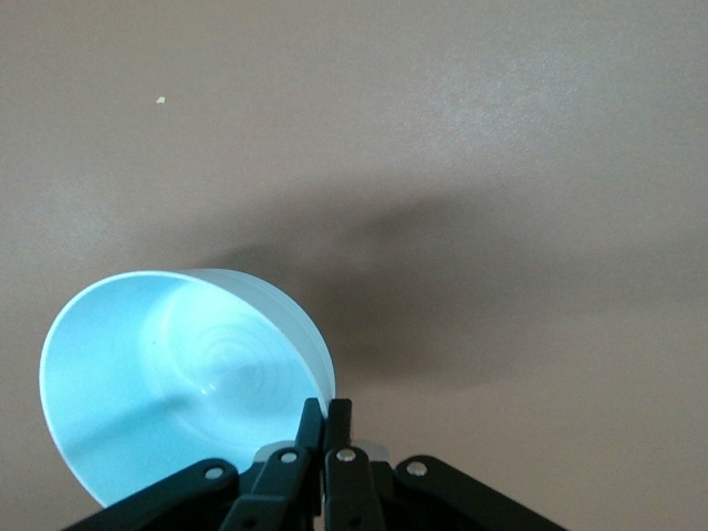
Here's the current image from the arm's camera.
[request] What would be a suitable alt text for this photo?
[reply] A black robotic gripper at the rim of a pale blue, cup-like container above a plain grey-brown surface.
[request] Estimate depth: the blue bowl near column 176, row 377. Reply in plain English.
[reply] Around 199 mm.
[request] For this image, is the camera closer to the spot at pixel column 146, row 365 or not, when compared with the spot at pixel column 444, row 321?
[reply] Yes.
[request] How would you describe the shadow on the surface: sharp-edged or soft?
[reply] The shadow is soft, with blurry edges that fade into the surface.
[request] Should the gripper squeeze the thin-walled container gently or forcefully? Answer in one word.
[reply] Gently
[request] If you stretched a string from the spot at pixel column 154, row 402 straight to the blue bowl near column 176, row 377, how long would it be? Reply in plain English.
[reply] ~14 mm
